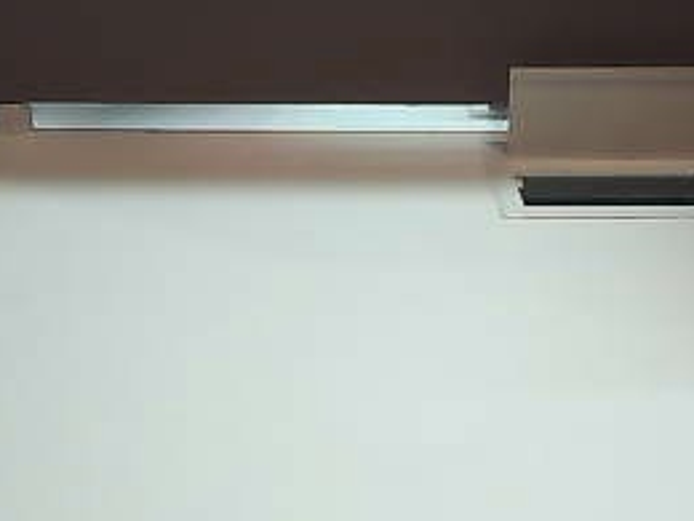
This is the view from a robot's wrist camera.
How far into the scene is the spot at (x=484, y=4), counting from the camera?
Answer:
roughly 75.4 centimetres
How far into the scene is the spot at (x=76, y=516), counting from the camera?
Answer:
roughly 41.4 centimetres
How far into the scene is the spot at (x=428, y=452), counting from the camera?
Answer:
roughly 44.5 centimetres
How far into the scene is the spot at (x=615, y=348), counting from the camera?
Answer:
roughly 52.0 centimetres
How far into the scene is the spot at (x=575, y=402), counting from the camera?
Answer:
roughly 47.7 centimetres
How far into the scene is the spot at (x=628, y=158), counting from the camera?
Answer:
roughly 75.4 centimetres
